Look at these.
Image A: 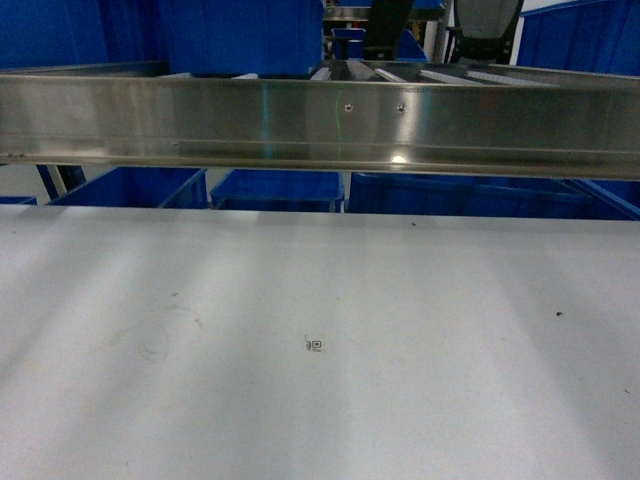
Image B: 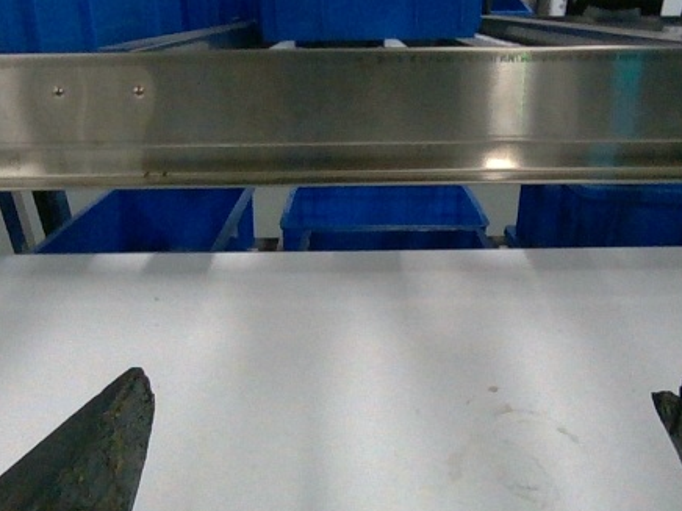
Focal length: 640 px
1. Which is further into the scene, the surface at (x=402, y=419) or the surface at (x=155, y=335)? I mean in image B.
That's the surface at (x=155, y=335).
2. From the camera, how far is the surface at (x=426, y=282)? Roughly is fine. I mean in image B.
About 51 centimeters.
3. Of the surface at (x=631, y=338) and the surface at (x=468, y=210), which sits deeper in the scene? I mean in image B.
The more distant is the surface at (x=468, y=210).
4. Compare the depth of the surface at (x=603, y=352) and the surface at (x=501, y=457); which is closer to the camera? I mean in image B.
The nearer one is the surface at (x=501, y=457).
